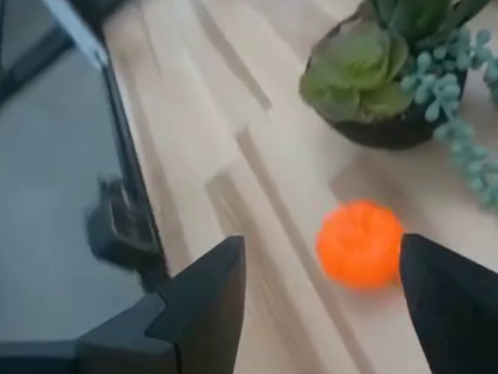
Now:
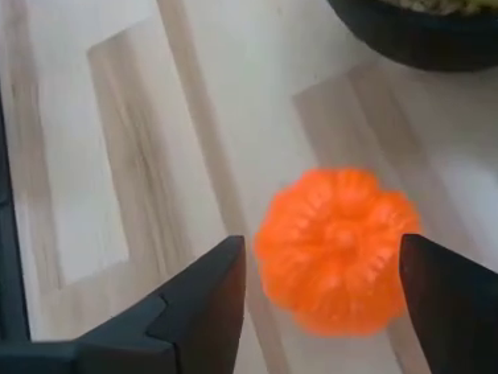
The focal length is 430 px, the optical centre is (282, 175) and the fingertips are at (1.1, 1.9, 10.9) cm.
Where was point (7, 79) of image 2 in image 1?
[157, 210]
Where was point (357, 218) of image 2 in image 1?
[365, 221]
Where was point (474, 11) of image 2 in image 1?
[392, 116]
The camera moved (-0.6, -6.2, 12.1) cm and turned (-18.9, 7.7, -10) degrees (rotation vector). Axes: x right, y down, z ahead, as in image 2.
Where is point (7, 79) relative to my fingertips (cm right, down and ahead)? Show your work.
Same point in image 1: (157, 210)
Lens distortion: small
Corrected for the turn = (157, 210) rotated by (18.9, -7.7, 10) degrees = (93, 34)
Shift in x = 93 − 7 = 86 px
Pixels from centre = 93 − 282 = -189 px
Depth = (focal length × move right − pixels from centre × move ahead) / shift = (430 × (-0.6) − (-189) × 12.1) / 86 = (-258 − (-2286.9)) / 86 = 2028.9 / 86 = 23.6 cm
Right of the camera ≈ -15.3 cm
Down from the camera ≈ -5.3 cm
From the fingertips = (right, down, depth) − fingertips = (-15.3, -5.3, 23.6) − (1.1, 1.9, 10.9) = (-16.4, -7.2, 12.7) cm
Between the fingers? no
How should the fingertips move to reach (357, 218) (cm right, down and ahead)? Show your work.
Same point in image 1: (365, 221)
Lens distortion: small
Corrected for the turn = (365, 221) rotated by (18.9, -7.7, 10) degrees = (310, 87)
Shift in y = 87 − 218 = -131 px
Pixels from centre = 87 − 175 = -88 px
Depth = (focal length × move down − pixels from centre × move ahead) / shift = (430 × (-6.2) − (-88) × 12.1) / (-131) = (-2666 − (-1064.8)) / (-131) = -1601.2 / (-131) = 12.2 cm
Right of the camera = (x − centre x) × depth / focal length = (357 − 282) × 12.2 / 430 = 2.1 cm
Down from the camera = (y − centre y) × depth / focal length = (218 − 175) × 12.2 / 430 = 1.2 cm
From the fingertips = (right, down, depth) − fingertips = (2.1, 1.2, 12.2) − (1.1, 1.9, 10.9) = (1.0, -0.7, 1.3) cm
Between the fingers? no
